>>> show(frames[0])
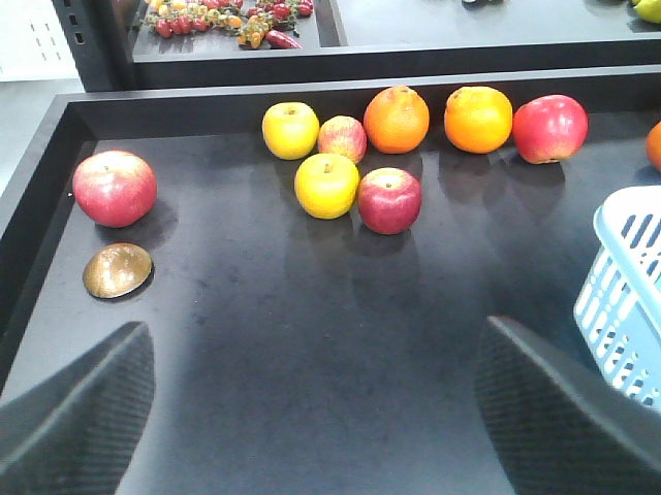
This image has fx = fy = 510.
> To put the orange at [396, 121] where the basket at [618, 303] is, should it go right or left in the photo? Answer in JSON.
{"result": "right"}
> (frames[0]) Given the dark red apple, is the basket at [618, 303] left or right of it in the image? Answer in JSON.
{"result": "right"}
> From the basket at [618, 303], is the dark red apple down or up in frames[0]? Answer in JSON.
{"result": "up"}
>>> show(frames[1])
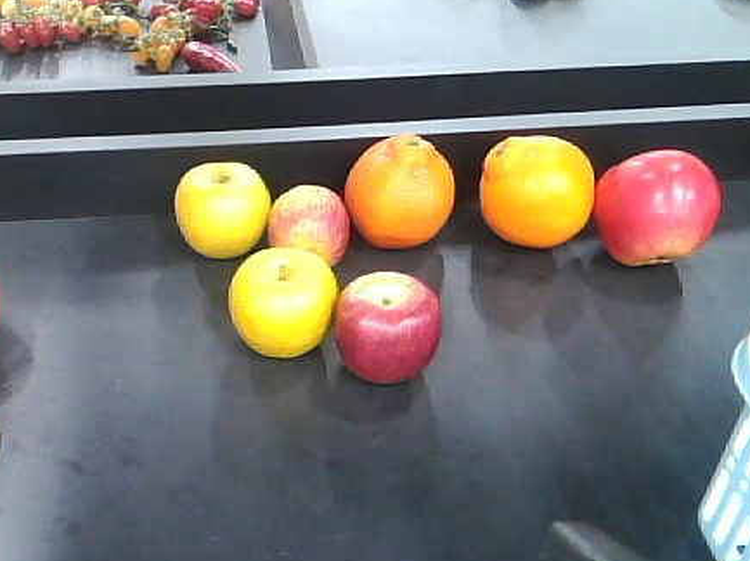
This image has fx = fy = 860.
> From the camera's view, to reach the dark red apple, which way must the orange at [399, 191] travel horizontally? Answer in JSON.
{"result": "right"}
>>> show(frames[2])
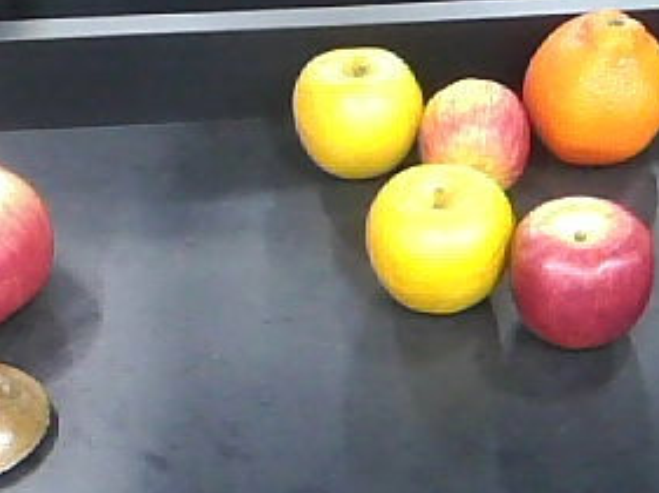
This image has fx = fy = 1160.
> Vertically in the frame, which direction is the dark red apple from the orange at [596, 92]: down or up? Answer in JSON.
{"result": "down"}
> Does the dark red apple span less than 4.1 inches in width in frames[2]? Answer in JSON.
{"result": true}
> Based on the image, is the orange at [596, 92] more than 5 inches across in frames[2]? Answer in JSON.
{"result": false}
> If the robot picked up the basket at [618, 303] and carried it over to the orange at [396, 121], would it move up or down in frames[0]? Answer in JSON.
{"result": "up"}
